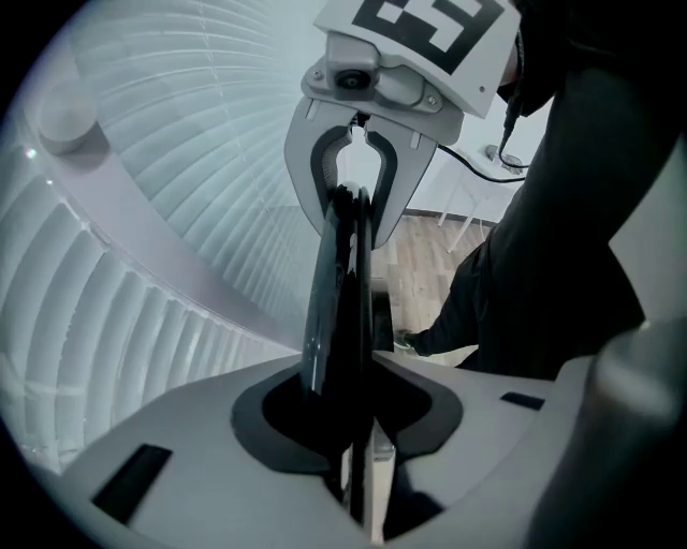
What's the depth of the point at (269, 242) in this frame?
Depth: 31.2 cm.
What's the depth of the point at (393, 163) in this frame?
Depth: 10.2 cm.
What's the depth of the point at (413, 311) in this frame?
Depth: 100.9 cm.
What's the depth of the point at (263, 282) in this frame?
Depth: 30.1 cm.
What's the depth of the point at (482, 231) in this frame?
Depth: 129.0 cm.
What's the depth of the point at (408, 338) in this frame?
Depth: 89.8 cm.
